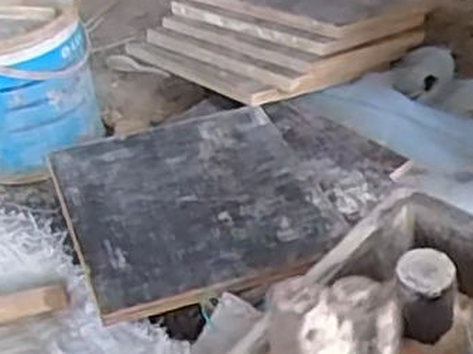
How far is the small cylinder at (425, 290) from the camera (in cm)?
66.9
